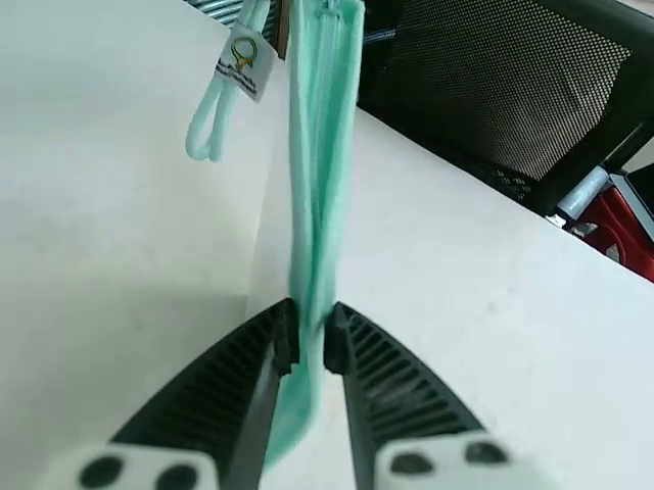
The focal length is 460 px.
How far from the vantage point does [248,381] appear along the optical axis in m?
0.099

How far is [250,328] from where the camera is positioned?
0.398ft

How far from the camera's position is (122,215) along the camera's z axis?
31.1 cm

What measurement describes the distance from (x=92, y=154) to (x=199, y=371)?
281 millimetres

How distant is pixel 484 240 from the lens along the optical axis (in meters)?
0.395

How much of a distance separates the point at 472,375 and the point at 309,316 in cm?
21.9

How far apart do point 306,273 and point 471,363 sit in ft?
0.744

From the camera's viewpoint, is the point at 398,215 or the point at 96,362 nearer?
the point at 96,362

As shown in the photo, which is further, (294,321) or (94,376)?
(94,376)

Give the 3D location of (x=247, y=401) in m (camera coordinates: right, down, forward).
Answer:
(-0.015, 0.033, 0.093)

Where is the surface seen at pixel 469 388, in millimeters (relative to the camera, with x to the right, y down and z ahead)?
(100, 101, 313)

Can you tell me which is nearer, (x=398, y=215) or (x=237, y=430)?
(x=237, y=430)

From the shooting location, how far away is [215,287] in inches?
11.94

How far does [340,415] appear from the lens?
279mm

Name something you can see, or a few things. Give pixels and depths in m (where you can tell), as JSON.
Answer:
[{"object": "small tag", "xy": [242, 54]}, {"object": "pouch", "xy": [322, 162], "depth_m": 0.147}]

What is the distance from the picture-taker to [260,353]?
0.111 metres

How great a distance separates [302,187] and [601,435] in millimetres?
306

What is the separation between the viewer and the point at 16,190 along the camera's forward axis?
0.988 ft
